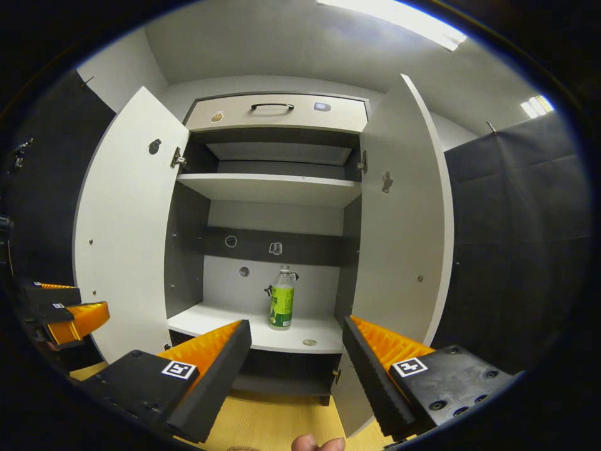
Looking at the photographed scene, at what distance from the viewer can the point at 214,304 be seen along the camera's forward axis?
2.144 feet

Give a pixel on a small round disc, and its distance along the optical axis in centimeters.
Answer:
(308, 342), 44.8 centimeters

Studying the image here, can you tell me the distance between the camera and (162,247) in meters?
0.40

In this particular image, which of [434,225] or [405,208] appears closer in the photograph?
[434,225]

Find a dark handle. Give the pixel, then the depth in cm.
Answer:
[273,105], 46.8 cm

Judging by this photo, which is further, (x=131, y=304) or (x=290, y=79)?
(x=290, y=79)

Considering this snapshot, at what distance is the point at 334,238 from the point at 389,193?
1.408 feet

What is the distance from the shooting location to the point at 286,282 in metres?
0.55

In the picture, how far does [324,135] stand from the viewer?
1.617 feet

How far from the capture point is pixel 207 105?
1.518ft

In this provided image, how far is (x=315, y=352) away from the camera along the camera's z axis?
0.41 metres

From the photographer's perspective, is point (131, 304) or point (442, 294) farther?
point (131, 304)

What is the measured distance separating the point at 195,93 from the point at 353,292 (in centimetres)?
220.8

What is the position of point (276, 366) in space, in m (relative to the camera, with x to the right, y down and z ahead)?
(-0.084, 0.599, 0.571)

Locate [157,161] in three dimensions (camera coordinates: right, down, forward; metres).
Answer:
(-0.311, -0.161, 0.336)

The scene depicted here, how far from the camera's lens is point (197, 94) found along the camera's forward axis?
1353mm

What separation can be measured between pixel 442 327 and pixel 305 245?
0.95 meters

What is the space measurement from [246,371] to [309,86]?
102.95 inches

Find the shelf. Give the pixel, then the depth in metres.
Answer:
[204,319], 0.492 metres

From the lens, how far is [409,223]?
0.799ft
